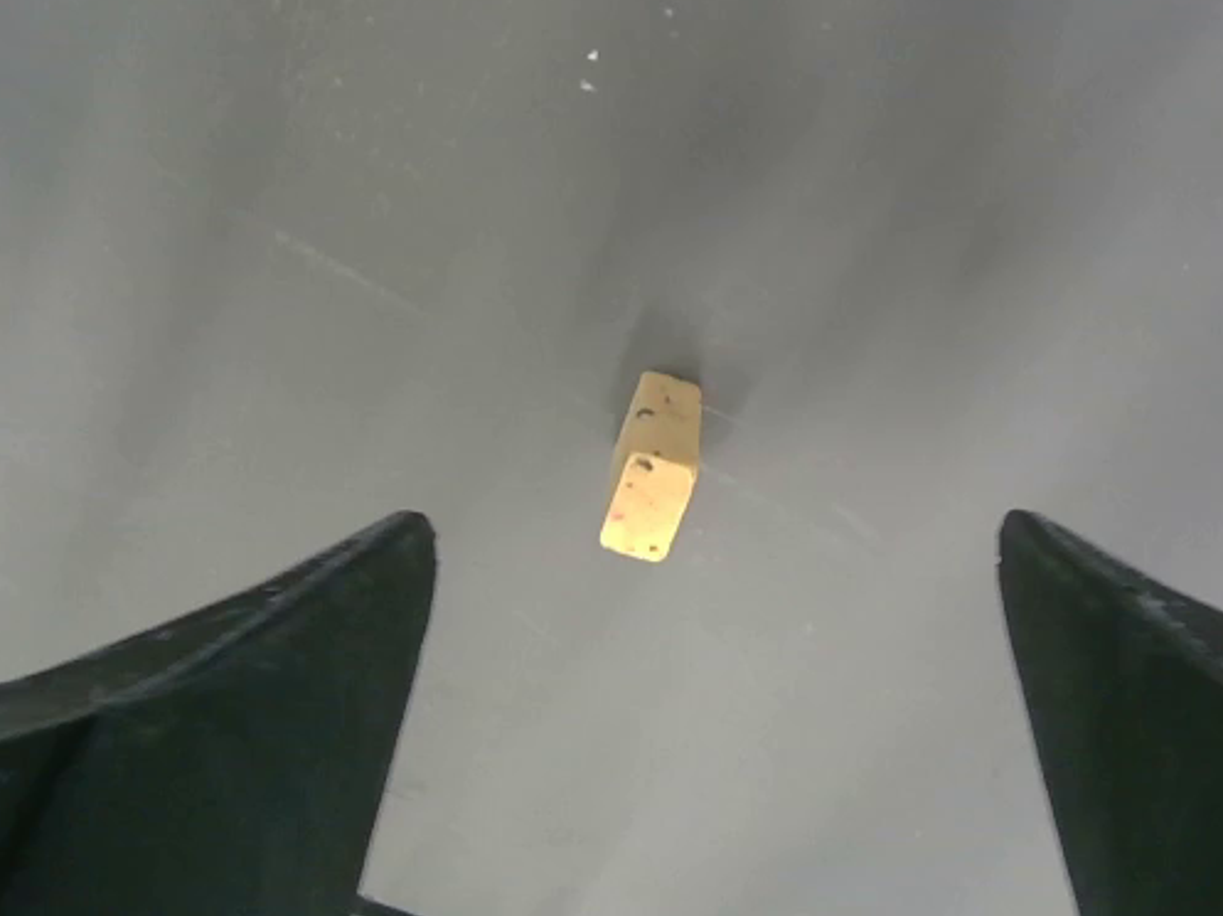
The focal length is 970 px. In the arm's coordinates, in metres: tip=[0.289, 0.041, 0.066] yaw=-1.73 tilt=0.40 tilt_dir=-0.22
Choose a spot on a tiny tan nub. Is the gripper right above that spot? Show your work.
Tiny tan nub: at (653, 469)
Going straight down, the gripper lands at: (710, 412)
Gap right in the image ≈ -0.010 m
Gap up in the image ≈ -0.003 m
Image right, in the arm's axes = (cos(yaw), sin(yaw)) = (cos(-1.73), sin(-1.73)) = (-0.159, -0.987)
Image up, in the arm's axes = (-sin(yaw), cos(yaw)) = (0.987, -0.159)
Move = gap right × image right + gap up × image up = -0.010 × (-0.159, -0.987) + (-0.003) × (0.987, -0.159) = (-0.001, 0.010) m
Target = tip + move = (0.289, 0.041) + (-0.001, 0.010) = (0.288, 0.051) m
Length of the move = √((-0.001)² + 0.010²) = 0.010 m
Lined up (within 0.02 m)? 0.010 < 0.02, so yes
